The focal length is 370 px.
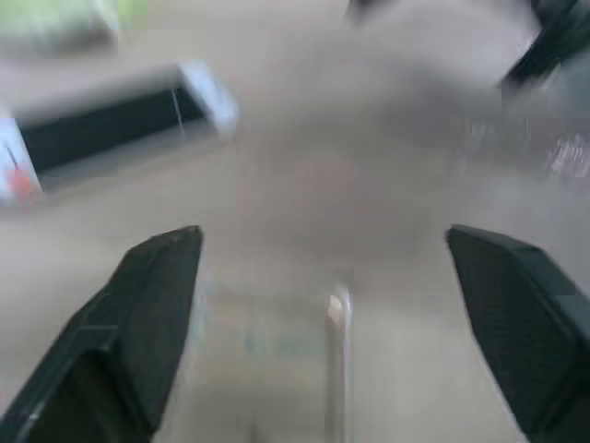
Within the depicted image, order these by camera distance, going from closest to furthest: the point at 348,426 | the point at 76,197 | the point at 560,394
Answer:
the point at 560,394 → the point at 348,426 → the point at 76,197

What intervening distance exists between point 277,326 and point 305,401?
0.029m

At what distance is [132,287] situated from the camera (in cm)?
6.5

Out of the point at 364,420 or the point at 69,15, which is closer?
the point at 364,420

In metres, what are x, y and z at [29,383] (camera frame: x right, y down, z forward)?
(-0.041, 0.025, 0.055)

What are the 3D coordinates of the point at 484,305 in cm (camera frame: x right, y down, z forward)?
(4.4, 1.9, 8.4)

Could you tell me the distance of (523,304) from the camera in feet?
0.225

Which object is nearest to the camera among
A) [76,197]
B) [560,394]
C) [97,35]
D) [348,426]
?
[560,394]

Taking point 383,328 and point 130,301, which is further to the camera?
point 383,328

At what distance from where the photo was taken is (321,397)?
128 mm

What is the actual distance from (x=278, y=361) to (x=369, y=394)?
0.113 ft

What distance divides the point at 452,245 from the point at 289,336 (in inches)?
2.75

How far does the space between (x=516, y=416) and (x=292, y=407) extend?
0.243 feet

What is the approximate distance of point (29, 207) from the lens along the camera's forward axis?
0.513 ft

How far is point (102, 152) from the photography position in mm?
174

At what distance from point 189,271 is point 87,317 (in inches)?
1.30

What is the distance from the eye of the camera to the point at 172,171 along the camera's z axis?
17.5 centimetres

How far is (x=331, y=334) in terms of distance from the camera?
0.459 feet

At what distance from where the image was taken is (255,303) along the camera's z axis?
0.144 metres

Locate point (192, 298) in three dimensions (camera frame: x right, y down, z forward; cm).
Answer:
(-2.7, 2.0, 9.5)

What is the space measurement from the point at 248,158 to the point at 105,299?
5.06 inches

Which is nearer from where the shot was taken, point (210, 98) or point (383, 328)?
point (383, 328)

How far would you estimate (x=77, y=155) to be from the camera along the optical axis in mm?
171
